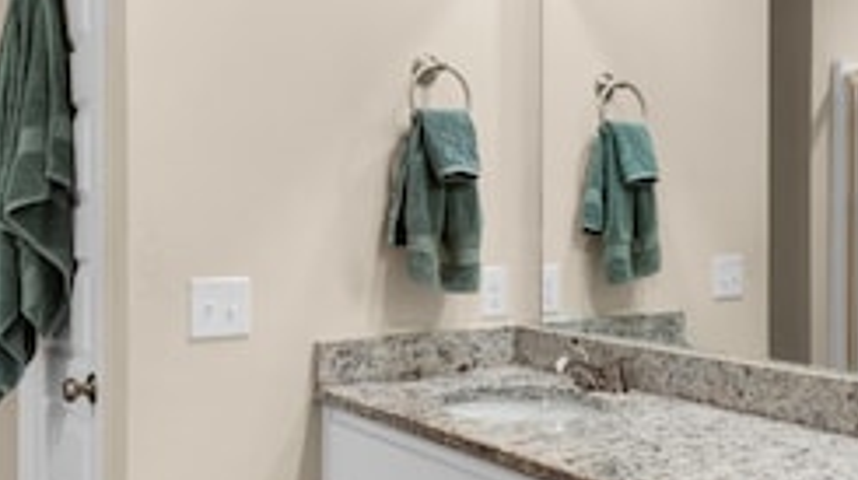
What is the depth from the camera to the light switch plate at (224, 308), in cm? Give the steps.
Edge pixels: (220, 275), (220, 341)
Actual span across the line of sight ≈ 12.9 cm
Span in pixels = 341 - 275 = 66 px
Focal length ≈ 1070 px
Depth = focal length × actual span / span in pixels = 1070 × 12.9 / 66 = 209.1 cm
